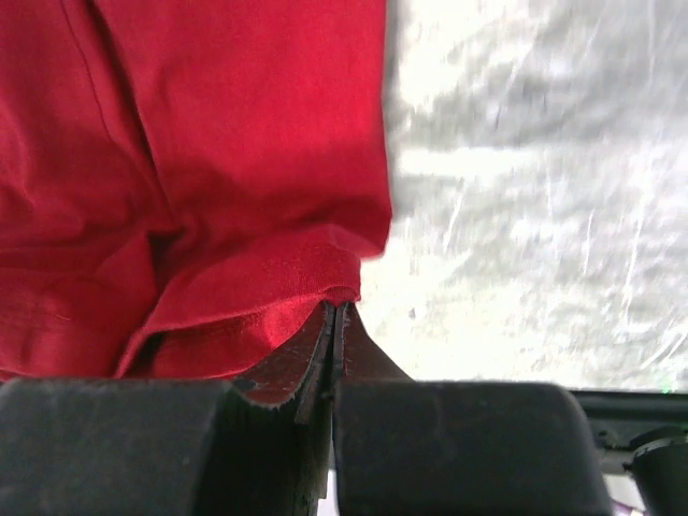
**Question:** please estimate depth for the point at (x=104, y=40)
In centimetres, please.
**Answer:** 18.0

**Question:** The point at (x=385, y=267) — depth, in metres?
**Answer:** 0.247

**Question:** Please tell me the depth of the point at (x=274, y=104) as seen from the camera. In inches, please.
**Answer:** 7.2

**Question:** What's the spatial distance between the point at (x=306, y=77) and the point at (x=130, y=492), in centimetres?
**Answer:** 17.2

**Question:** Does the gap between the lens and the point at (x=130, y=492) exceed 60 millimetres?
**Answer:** No

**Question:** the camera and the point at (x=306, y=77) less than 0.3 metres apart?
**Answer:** Yes

